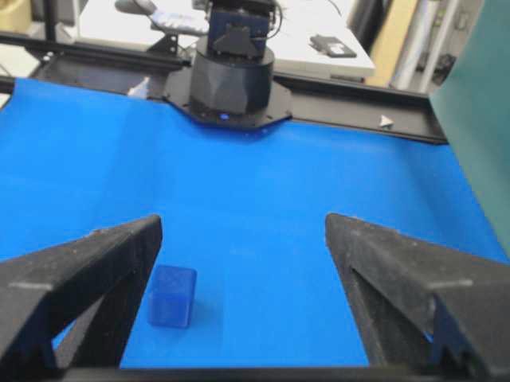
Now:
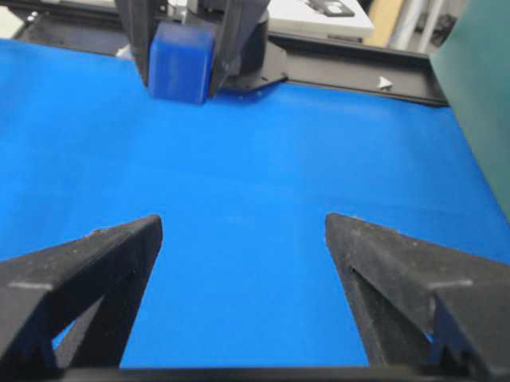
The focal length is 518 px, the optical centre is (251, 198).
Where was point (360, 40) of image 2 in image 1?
[362, 80]
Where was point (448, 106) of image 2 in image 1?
[447, 144]
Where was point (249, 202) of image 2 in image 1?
[254, 236]
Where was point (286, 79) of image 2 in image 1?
[290, 117]
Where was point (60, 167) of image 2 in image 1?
[73, 200]
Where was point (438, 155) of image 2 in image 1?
[438, 191]
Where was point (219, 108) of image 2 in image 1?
[226, 145]
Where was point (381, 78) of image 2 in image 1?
[382, 116]
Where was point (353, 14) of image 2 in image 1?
[355, 55]
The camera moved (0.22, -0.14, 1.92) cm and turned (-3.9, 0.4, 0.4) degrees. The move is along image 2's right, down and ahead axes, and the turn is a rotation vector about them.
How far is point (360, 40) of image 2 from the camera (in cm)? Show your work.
Same point in image 1: (362, 80)
Lens distortion: small
Without the rotation = (362, 80) rotated by (3.9, -0.4, -0.4) degrees = (359, 42)
Shift in y = 42 − 40 = 2 px, too small to triangulate
Depth by eye ≈ 121.0 cm
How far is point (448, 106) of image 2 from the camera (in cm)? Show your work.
Same point in image 1: (447, 144)
Lens distortion: small
Without the rotation = (447, 144) rotated by (3.9, -0.4, -0.4) degrees = (444, 107)
Shift in x = 444 − 448 = -4 px, too small to triangulate
Depth by eye ≈ 80.4 cm
